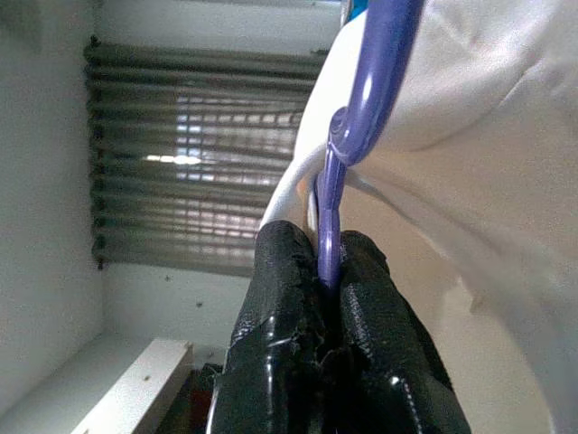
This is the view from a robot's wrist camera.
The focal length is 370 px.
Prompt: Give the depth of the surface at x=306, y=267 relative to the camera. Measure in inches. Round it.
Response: 3

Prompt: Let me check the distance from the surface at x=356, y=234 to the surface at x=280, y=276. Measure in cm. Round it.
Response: 3

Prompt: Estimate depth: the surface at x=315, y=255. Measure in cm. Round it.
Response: 8

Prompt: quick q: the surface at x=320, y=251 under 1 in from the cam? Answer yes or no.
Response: No

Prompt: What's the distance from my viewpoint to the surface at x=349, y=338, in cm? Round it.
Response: 6

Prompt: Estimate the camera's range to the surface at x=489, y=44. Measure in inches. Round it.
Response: 4

